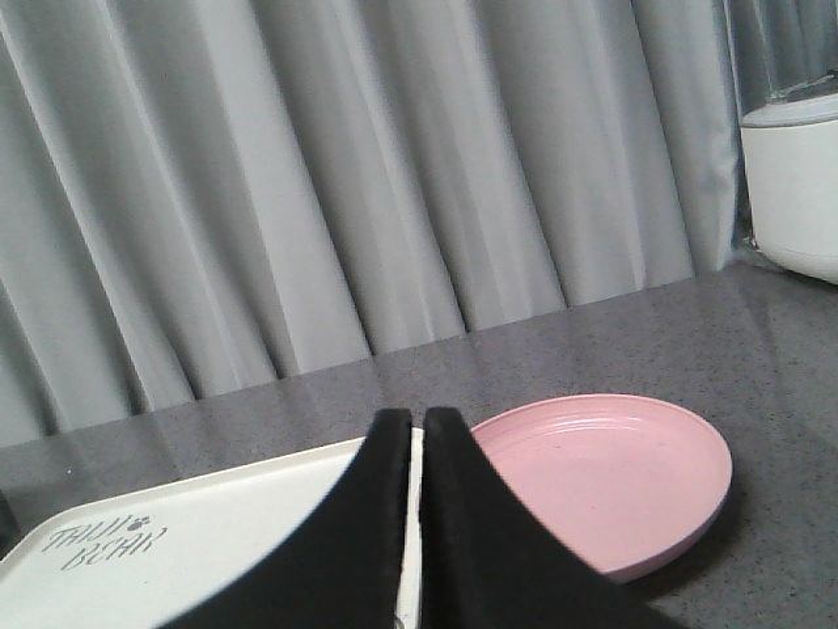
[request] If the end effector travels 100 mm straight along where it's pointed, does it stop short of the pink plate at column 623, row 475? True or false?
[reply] True
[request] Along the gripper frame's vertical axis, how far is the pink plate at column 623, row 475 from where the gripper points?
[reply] Down 196 mm
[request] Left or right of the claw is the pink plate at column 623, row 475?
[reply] Right
